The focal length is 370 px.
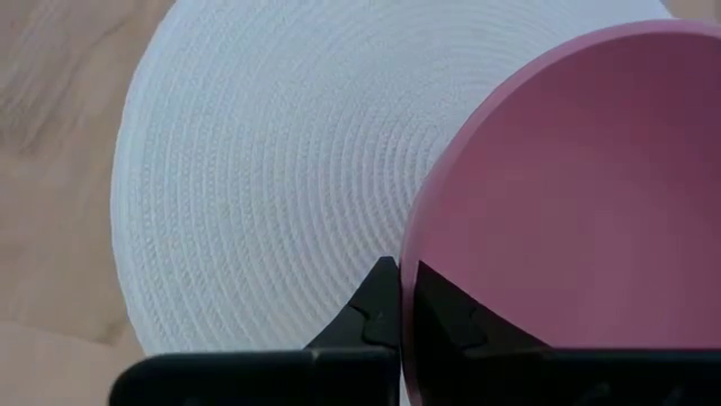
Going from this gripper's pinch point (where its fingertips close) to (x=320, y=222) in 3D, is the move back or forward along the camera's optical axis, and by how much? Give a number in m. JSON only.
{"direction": "forward", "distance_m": 0.067}

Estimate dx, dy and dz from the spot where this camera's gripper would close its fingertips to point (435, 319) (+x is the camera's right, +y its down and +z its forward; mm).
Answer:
(4, 3, -38)

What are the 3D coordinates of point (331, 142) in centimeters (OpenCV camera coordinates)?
(-1.6, -3.2, 18.3)

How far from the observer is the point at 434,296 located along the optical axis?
8.0 cm

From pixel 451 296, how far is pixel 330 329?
0.028m

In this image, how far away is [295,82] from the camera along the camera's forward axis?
18.4 cm

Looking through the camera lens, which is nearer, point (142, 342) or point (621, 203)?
point (621, 203)

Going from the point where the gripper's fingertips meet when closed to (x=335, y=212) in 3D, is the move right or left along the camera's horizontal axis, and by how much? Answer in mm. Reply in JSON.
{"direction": "left", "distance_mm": 24}

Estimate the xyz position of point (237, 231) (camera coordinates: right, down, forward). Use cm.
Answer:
(-5.8, 1.1, 16.8)

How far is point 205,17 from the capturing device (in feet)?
0.590

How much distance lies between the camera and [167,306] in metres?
0.158

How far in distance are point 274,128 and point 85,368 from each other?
0.431 ft

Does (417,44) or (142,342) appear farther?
(417,44)

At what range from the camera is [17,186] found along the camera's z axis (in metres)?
0.156

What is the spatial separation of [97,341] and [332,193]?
0.393 ft

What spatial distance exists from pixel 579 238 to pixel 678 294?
0.146 ft

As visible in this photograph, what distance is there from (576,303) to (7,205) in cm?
23.3

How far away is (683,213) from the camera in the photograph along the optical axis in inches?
5.23

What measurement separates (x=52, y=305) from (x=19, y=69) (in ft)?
0.350

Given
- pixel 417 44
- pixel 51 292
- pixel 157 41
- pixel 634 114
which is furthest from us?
pixel 417 44

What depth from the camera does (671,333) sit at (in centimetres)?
13.2

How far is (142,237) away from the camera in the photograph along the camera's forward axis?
160mm

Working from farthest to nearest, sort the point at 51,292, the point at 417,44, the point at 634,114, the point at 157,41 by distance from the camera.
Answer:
the point at 417,44 > the point at 157,41 > the point at 51,292 > the point at 634,114

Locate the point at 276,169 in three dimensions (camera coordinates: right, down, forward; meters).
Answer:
(-0.042, -0.018, 0.176)

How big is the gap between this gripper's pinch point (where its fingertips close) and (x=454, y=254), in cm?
2.1

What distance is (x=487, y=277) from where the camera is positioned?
0.402 feet

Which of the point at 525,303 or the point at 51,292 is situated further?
the point at 51,292
